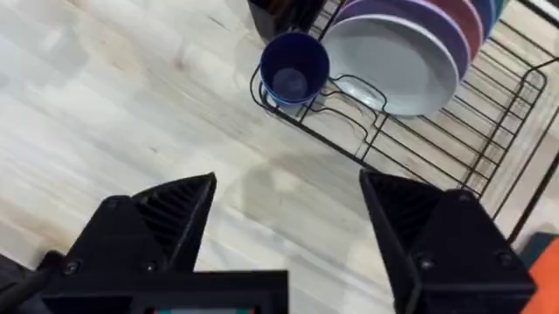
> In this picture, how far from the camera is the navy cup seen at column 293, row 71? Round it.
46 centimetres.
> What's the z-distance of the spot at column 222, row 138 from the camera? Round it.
48 centimetres.
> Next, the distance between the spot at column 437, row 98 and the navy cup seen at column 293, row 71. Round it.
20 centimetres.
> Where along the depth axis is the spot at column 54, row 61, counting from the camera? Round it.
46 centimetres.
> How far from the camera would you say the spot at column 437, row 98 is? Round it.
41 centimetres.
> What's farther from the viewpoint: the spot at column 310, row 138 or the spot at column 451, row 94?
The spot at column 310, row 138.
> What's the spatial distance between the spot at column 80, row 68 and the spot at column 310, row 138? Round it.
35 centimetres.
